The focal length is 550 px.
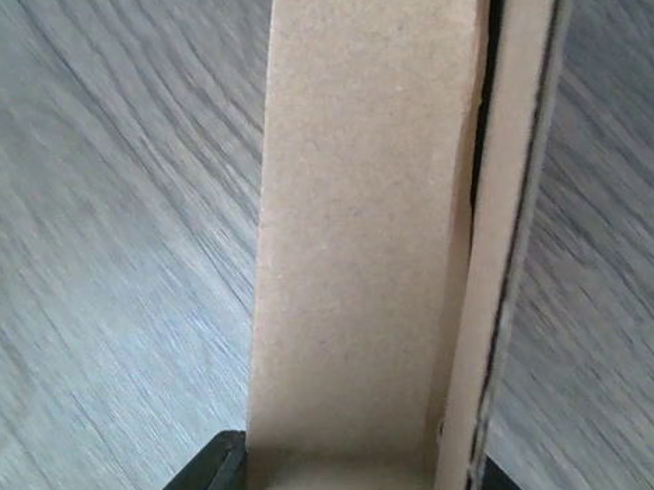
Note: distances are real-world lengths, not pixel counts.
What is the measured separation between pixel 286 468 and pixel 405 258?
37mm

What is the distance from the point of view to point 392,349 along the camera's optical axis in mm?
75

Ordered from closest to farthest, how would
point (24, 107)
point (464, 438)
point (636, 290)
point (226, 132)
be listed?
point (464, 438)
point (636, 290)
point (226, 132)
point (24, 107)

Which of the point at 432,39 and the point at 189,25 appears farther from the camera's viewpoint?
the point at 189,25

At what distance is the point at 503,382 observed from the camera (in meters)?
0.211

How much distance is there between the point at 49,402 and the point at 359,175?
25.0 centimetres

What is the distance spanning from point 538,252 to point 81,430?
0.727ft

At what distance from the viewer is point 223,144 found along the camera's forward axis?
0.239 meters

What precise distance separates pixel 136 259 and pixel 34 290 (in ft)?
0.193

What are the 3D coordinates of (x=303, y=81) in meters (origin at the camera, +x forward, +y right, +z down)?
(0.072, -0.003, -0.021)

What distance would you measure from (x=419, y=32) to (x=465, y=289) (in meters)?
0.033

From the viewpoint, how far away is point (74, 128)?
25.7 cm

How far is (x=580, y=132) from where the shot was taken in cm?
20.4

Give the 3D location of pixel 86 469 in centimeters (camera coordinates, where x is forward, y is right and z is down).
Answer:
(25.7, -11.6, 10.8)

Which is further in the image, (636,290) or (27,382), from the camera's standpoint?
(27,382)

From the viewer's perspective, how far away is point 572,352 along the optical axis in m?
0.205

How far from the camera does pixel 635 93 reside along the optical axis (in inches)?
7.86

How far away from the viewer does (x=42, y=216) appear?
0.262m

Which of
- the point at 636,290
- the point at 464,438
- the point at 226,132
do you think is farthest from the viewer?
the point at 226,132

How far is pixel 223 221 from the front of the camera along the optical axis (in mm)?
239

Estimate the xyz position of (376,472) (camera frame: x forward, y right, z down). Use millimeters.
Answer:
(78, 7, 33)

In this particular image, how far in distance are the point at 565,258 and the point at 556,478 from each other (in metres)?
0.085

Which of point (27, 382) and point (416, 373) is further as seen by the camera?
point (27, 382)
